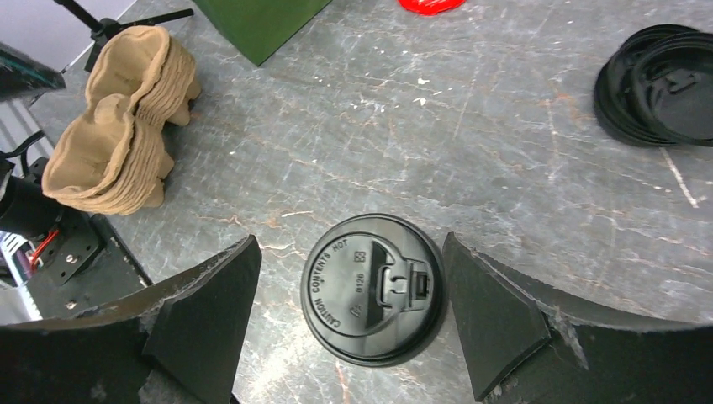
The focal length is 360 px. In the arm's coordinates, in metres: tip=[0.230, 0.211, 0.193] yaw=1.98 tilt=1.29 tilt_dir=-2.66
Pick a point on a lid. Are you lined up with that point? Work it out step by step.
Lid: pixel (372, 290)
Spot straight below the gripper: (381, 273)
Gap right in the image ≈ -0.005 m
Gap up in the image ≈ -0.010 m
Image right, in the arm's axes = (cos(yaw), sin(yaw)) = (cos(1.98), sin(1.98)) = (-0.398, 0.917)
Image up, in the arm's axes = (-sin(yaw), cos(yaw)) = (-0.917, -0.398)
Move = gap right * image right + gap up * image up = -0.005 * (-0.398, 0.917) + (-0.010) * (-0.917, -0.398) = (0.011, -0.001) m
Goal = tip + move = (0.230, 0.211) + (0.011, -0.001) = (0.241, 0.210) m
Distance to move = sqrt(0.011^2 + (-0.001)^2) = 0.011 m
Lined up (within 0.02 m)? 0.011 < 0.02, so yes
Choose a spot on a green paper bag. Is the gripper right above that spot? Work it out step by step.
Green paper bag: pixel (256, 23)
Spot straight below the gripper: (381, 273)
Gap right in the image ≈ -0.150 m
Gap up in the image ≈ 0.308 m
Image right, in the arm's axes = (cos(yaw), sin(yaw)) = (cos(1.98), sin(1.98)) = (-0.398, 0.917)
Image up, in the arm's axes = (-sin(yaw), cos(yaw)) = (-0.917, -0.398)
Move = gap right * image right + gap up * image up = -0.150 * (-0.398, 0.917) + 0.308 * (-0.917, -0.398) = (-0.223, -0.260) m
Goal = tip + move = (0.230, 0.211) + (-0.223, -0.260) = (0.007, -0.049) m
Distance to move = sqrt((-0.223)^2 + (-0.260)^2) = 0.343 m
Lined up (within 0.02 m)? 0.343 >= 0.02, so no
